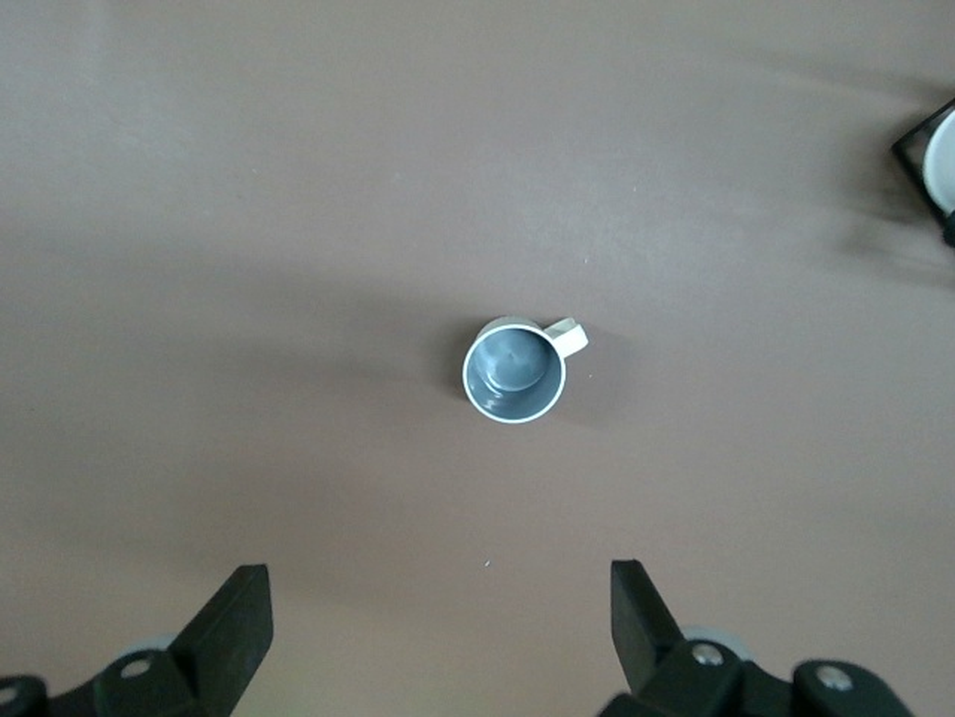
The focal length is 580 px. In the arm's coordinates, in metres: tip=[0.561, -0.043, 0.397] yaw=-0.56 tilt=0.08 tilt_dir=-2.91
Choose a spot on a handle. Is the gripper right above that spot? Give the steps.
Handle: at (569, 336)
Spot straight below the gripper: (490, 351)
Error right in the picture ≈ 0.067 m
Error up in the picture ≈ 0.023 m
Picture right, in the arm's axes = (cos(yaw), sin(yaw)) = (cos(-0.56), sin(-0.56)) = (0.847, -0.531)
Picture up, in the arm's axes = (-sin(yaw), cos(yaw)) = (0.531, 0.847)
Move = error right × picture right + error up × picture up = 0.067 × (0.847, -0.531) + 0.023 × (0.531, 0.847) = (0.069, -0.016) m
New position = tip + move = (0.561, -0.043) + (0.069, -0.016) = (0.630, -0.059) m
Length of the move = √(0.069² + (-0.016)²) = 0.071 m
Lined up (within 0.02 m)? 0.071 ≥ 0.02, so no
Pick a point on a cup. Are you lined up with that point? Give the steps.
Cup: at (515, 369)
Spot straight below the gripper: (490, 351)
Error right in the picture ≈ 0.024 m
Error up in the picture ≈ -0.017 m
Picture right, in the arm's axes = (cos(yaw), sin(yaw)) = (cos(-0.56), sin(-0.56)) = (0.847, -0.531)
Picture up, in the arm's axes = (-sin(yaw), cos(yaw)) = (0.531, 0.847)
Move = error right × picture right + error up × picture up = 0.024 × (0.847, -0.531) + (-0.017) × (0.531, 0.847) = (0.011, -0.027) m
New position = tip + move = (0.561, -0.043) + (0.011, -0.027) = (0.572, -0.070) m
Length of the move = √(0.011² + (-0.027)²) = 0.029 m
Lined up (within 0.02 m)? 0.029 ≥ 0.02, so no
